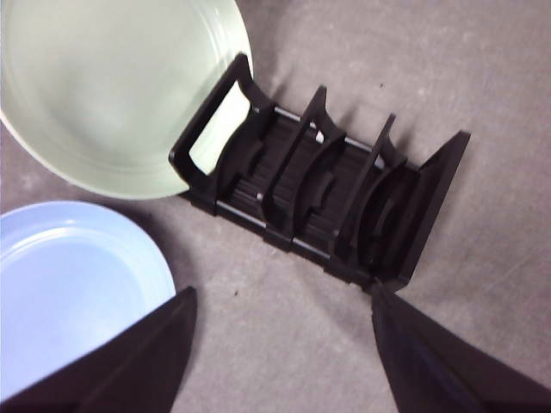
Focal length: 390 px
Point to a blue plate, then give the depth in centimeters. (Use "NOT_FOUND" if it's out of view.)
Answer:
(74,283), 31.1 cm
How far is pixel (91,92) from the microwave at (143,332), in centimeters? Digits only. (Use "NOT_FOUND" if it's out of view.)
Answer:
NOT_FOUND
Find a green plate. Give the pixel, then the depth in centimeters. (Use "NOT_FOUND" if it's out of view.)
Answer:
(113,87), 28.4 cm
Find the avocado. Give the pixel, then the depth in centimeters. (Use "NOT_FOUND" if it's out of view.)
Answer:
NOT_FOUND
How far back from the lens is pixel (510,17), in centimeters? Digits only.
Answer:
40.5
